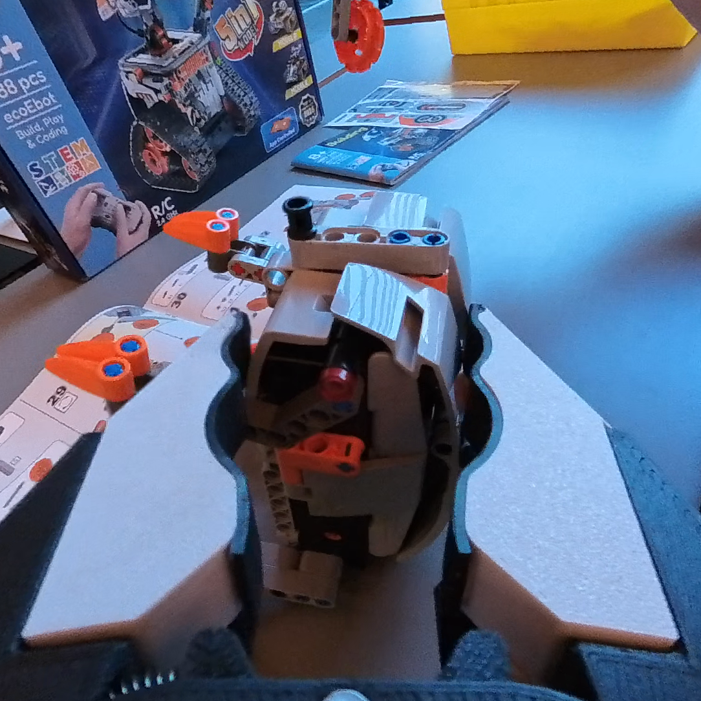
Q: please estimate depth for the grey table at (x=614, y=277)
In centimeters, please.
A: 28.4
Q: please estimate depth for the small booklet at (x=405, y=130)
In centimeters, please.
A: 50.1
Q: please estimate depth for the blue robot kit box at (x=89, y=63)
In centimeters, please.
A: 37.5
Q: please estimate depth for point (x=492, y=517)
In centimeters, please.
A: 7.5
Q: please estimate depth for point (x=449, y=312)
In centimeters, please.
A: 12.0
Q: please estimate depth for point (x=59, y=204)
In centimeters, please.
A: 38.5
